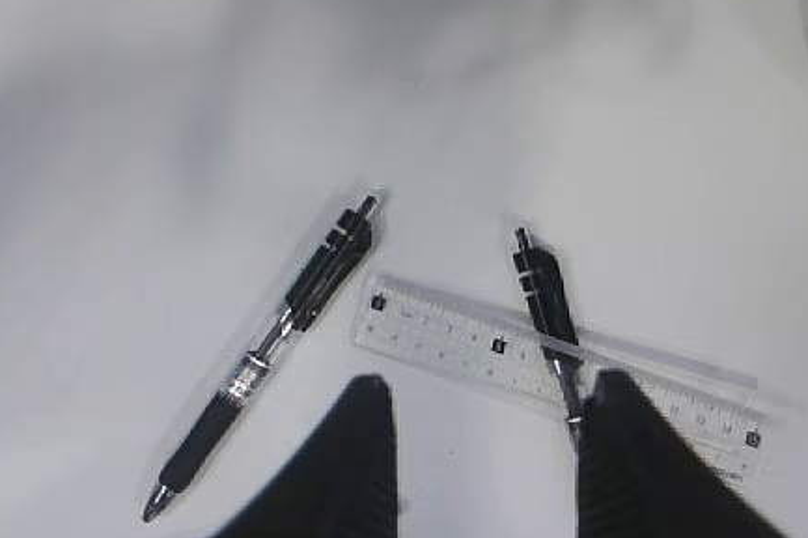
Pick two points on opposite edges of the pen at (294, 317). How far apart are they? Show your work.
True span ≈ 14.6 cm
Endpoints: (149, 521), (375, 204)
Span in pixels = √((375 − 149)² + (521 − 204)²) = 389 px
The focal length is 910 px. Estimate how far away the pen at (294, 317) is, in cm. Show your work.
Depth = focal length × true span / span in pixels = 910 × 14.6 / 389 = 34.2 cm
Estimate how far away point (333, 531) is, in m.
0.080
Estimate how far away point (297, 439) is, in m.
0.355
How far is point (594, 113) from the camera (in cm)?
36.1
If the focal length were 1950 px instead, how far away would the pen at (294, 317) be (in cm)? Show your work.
Depth = focal length × true span / span in pixels = 1950 × 14.6 / 389 = 73.2 cm
